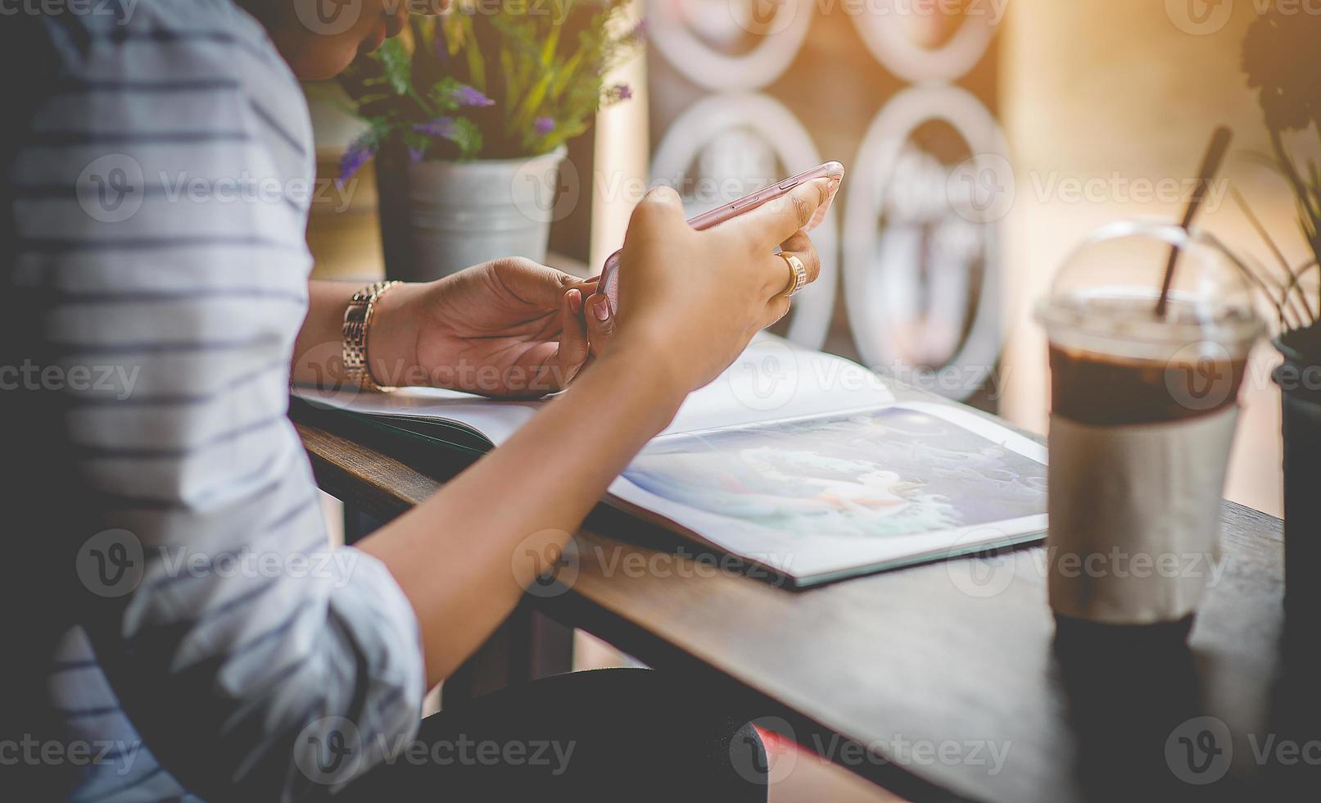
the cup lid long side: 8 centimeters
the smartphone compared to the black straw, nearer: the black straw
